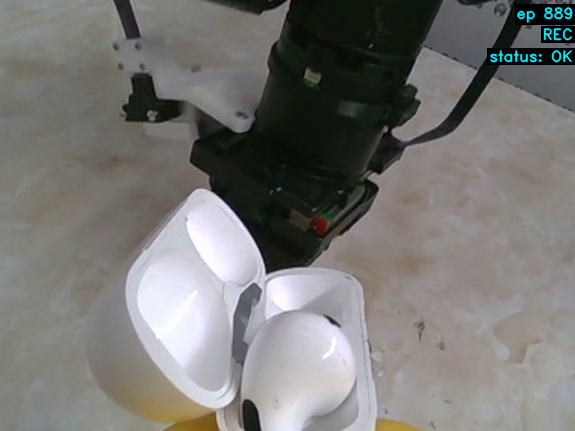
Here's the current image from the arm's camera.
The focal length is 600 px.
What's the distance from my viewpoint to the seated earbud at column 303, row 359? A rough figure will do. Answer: Somewhere near 76 mm.
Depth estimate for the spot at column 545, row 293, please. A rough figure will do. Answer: About 403 mm from the camera.
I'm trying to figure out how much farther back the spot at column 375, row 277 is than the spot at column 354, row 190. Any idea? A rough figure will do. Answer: Around 112 mm deeper.
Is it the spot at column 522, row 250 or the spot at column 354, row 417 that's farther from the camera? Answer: My answer is the spot at column 522, row 250.
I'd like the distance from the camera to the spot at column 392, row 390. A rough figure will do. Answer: Around 317 mm.
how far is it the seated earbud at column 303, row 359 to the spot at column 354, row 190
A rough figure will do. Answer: It comes to 196 mm.
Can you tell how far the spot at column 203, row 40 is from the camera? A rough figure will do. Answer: The spot at column 203, row 40 sits about 561 mm away.
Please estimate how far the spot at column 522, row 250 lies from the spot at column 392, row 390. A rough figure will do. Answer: Just about 177 mm.
